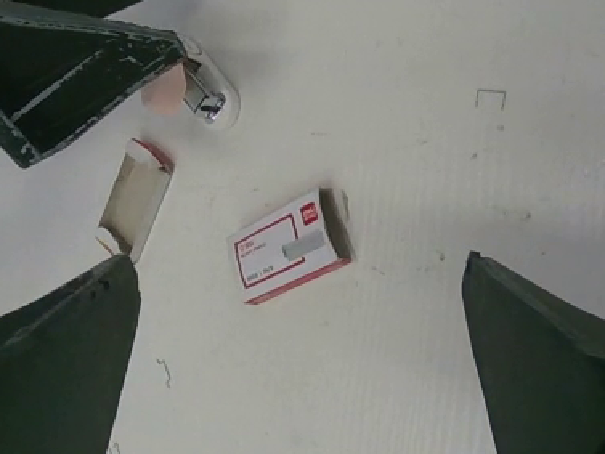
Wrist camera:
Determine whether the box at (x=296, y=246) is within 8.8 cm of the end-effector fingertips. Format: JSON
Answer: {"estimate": false}
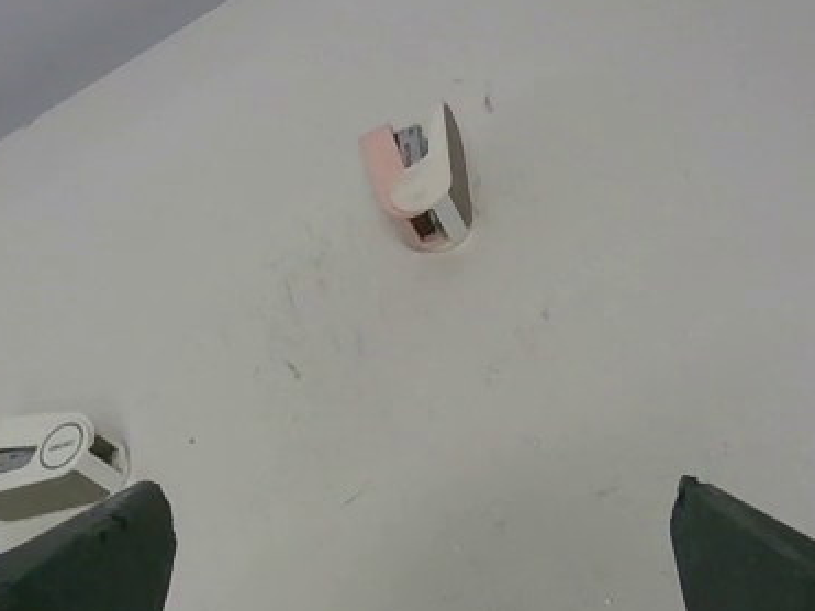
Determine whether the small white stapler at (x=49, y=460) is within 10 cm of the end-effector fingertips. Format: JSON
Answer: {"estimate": false}
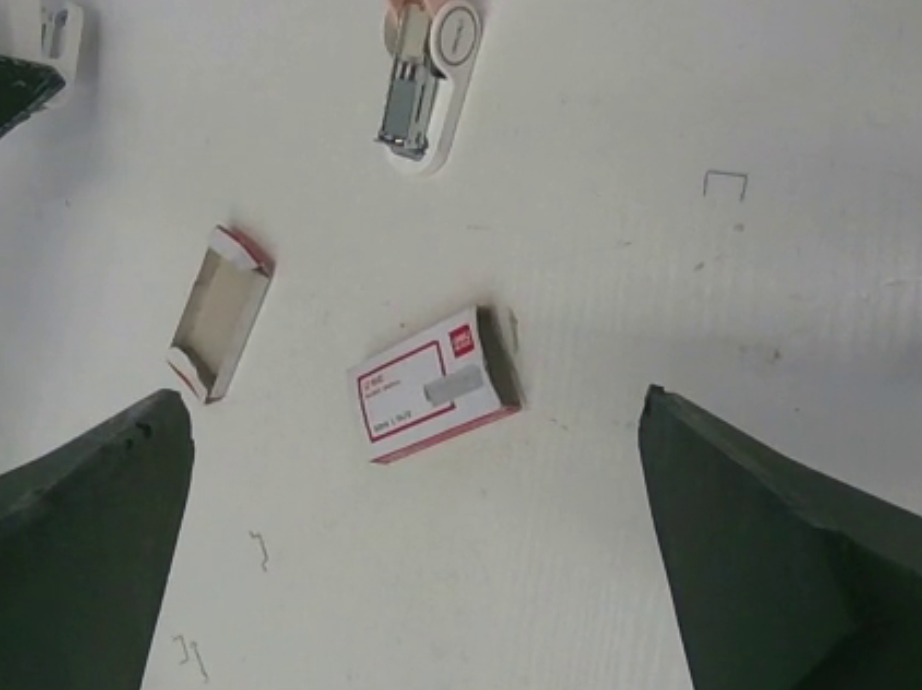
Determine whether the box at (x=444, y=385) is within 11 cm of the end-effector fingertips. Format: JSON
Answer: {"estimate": false}
